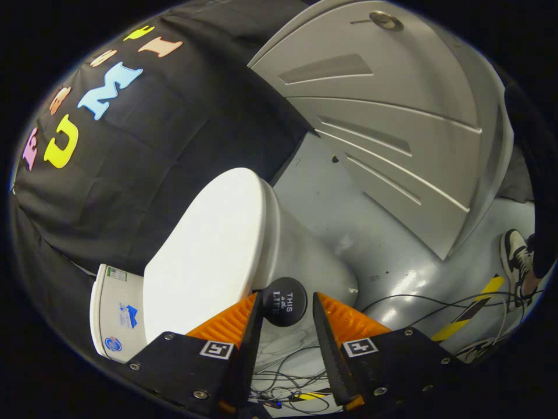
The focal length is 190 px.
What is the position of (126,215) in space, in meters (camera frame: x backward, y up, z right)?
(-0.803, -0.026, -0.845)

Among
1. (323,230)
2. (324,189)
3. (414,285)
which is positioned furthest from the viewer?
(324,189)

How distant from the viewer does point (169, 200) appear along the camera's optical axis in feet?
2.982

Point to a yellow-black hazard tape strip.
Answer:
(471, 311)

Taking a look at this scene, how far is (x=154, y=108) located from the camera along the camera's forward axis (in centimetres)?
64.5

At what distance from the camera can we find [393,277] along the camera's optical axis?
38.7cm

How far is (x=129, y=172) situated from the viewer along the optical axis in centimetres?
72.5

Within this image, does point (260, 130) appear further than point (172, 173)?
Yes

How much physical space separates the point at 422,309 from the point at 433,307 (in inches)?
1.10

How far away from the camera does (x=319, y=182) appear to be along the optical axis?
0.762 metres

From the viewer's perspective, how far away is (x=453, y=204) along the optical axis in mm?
149

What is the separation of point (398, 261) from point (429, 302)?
0.159 metres

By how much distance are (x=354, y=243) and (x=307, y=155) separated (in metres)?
0.601

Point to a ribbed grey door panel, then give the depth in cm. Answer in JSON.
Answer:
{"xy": [375, 109], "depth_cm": 15.5}

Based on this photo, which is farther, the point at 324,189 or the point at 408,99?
the point at 324,189

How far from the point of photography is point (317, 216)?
0.680 metres

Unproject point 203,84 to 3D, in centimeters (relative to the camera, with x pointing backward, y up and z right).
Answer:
(-69.6, 72.4, -39.0)

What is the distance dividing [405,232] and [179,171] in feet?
3.291

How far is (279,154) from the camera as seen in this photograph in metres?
1.126

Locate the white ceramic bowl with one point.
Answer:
(308, 251)
